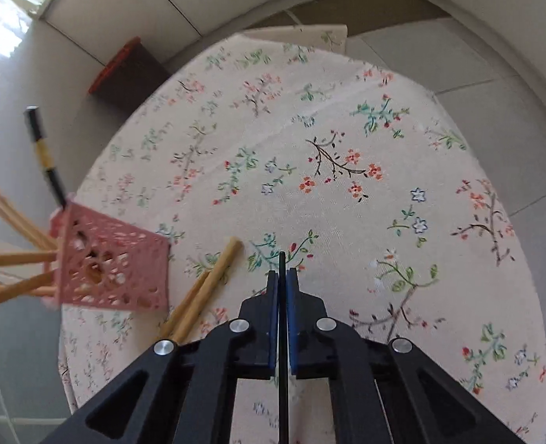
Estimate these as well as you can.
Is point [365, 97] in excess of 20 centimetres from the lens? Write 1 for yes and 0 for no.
0

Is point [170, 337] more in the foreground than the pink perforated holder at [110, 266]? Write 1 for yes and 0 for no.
0

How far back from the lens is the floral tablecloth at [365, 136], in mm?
approximately 148 millimetres

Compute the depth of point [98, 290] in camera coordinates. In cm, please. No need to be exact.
approximately 13 centimetres

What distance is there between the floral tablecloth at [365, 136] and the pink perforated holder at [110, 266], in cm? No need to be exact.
approximately 20 centimetres

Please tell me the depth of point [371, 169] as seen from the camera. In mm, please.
approximately 141 millimetres

